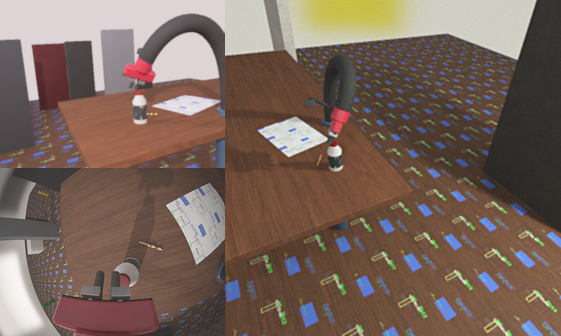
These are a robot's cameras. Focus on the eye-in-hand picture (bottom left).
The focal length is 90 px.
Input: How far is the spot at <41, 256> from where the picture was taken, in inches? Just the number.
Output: 73.7
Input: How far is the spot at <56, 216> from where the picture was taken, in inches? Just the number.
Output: 59.8
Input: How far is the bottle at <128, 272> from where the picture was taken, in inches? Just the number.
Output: 6.4
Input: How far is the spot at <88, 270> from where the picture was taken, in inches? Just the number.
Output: 12.5
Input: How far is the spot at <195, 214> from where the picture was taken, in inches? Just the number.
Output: 6.8
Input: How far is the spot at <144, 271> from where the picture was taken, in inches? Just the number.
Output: 9.8
